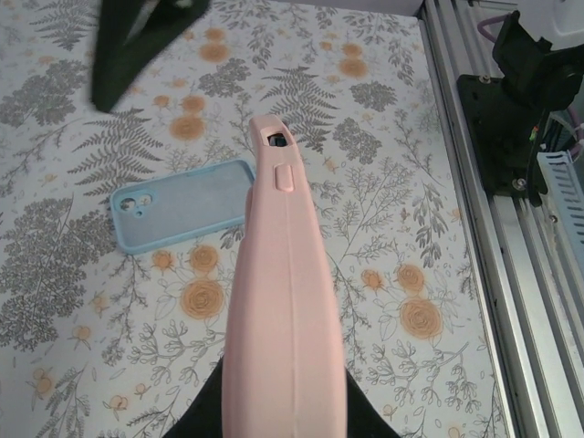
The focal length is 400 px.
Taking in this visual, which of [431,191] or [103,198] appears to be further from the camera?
[431,191]

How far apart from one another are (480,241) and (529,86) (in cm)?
16.4

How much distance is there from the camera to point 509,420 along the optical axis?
1.102 ft

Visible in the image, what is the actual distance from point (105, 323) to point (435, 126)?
17.42 inches

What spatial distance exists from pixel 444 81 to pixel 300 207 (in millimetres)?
562

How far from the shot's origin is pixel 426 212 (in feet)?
1.444

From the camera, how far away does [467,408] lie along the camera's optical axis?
1.104 ft

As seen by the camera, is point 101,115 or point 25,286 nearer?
point 25,286

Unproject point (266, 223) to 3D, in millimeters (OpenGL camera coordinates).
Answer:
(-5, -1, -76)

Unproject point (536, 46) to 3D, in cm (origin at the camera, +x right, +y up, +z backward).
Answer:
(23.1, 16.3, -38.3)

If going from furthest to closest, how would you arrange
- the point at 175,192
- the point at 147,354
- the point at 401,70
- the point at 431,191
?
the point at 401,70 → the point at 431,191 → the point at 175,192 → the point at 147,354

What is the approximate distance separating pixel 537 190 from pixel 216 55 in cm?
43.7

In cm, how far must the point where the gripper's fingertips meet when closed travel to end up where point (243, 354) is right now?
3.9

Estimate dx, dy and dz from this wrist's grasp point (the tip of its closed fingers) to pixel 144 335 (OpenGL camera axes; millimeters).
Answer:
(-125, -66, -240)

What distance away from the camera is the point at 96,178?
16.28 inches

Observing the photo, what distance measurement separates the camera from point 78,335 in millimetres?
328

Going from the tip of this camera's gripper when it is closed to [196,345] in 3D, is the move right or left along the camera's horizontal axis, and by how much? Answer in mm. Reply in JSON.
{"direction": "left", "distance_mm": 79}

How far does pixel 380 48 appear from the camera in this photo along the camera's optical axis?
1.931ft

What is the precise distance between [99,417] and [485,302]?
35.8 centimetres

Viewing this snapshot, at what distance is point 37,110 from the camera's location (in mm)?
454

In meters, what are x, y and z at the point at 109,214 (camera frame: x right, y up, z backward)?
(-0.187, 0.004, -0.393)

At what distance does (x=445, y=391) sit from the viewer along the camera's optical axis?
1.122 feet

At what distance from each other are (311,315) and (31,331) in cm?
35.6

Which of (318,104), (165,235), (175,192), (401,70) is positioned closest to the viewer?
(165,235)

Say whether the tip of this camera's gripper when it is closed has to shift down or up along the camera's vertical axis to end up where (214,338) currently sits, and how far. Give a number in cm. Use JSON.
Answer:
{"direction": "down", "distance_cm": 7.0}

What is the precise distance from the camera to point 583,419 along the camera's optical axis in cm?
34.1

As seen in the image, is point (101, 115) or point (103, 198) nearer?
point (103, 198)
